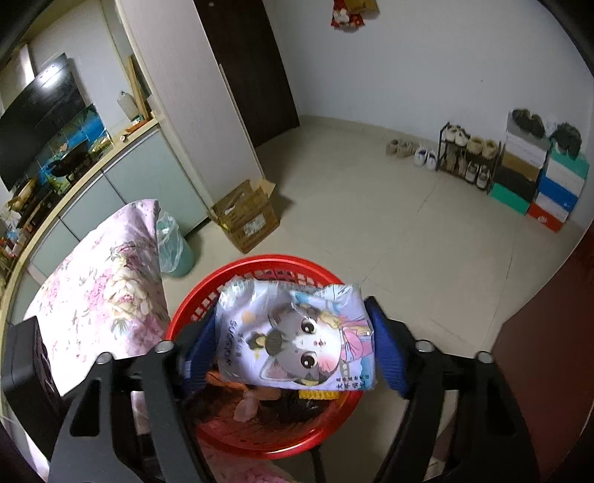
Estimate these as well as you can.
How much distance separates the camera from the cat-print bag at (297, 327), in cm? Format: JSON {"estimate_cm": 10.0}
Measure the straight-line distance from pixel (373, 427) to the cat-print bag at (297, 327). Report lengths in cm. Format: JSON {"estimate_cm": 76.9}
Estimate how far from the lens pixel (301, 71) is. Report lengths in cm. Format: JSON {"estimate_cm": 169.4}
